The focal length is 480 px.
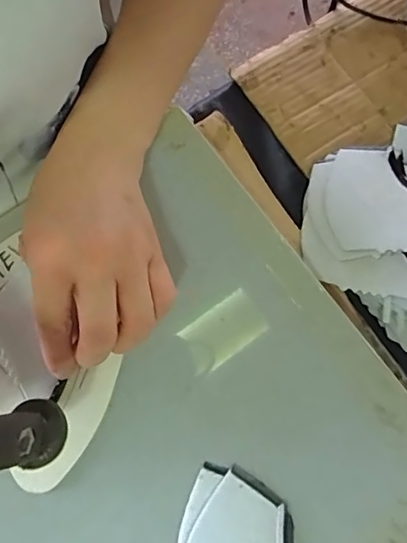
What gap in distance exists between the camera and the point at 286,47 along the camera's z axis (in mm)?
379

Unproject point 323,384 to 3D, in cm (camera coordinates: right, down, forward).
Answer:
(6.9, 6.3, 29.8)

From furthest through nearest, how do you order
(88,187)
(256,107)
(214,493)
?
(256,107)
(214,493)
(88,187)

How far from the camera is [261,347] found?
0.30 meters

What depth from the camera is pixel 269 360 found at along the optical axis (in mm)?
301

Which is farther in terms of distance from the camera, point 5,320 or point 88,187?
point 5,320

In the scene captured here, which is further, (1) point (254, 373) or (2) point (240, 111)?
(2) point (240, 111)

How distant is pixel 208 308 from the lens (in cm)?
30.1

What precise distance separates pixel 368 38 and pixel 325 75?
0.163 feet

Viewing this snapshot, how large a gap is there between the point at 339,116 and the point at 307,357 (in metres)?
0.19

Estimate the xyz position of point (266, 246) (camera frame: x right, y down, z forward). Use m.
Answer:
(0.039, -0.018, 0.307)

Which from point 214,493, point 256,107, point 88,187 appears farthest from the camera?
point 256,107

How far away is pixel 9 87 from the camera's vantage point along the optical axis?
8.13 inches

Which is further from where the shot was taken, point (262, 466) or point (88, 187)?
point (262, 466)

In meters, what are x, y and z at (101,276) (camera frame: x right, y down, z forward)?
(-0.051, 0.001, 0.239)

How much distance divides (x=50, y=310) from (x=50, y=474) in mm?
94

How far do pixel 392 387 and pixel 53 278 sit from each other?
0.20m

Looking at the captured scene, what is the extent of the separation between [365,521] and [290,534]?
0.139 ft

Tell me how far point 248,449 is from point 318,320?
0.08m

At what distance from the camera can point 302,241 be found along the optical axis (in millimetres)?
332

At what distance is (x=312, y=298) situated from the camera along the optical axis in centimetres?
30.1

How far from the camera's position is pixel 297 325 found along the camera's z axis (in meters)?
0.30

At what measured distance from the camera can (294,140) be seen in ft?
1.19
